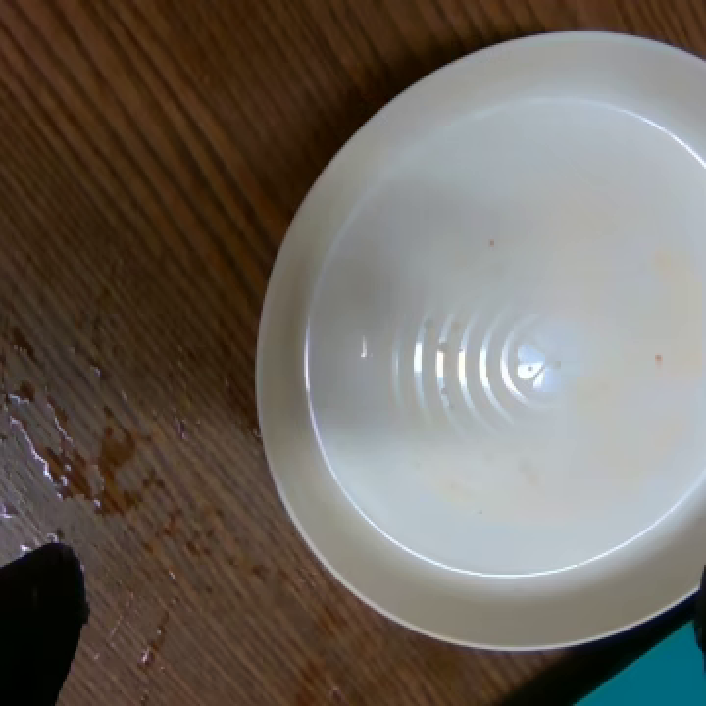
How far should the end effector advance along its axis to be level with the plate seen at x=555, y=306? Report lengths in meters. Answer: 0.128 metres
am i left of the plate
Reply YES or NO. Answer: YES
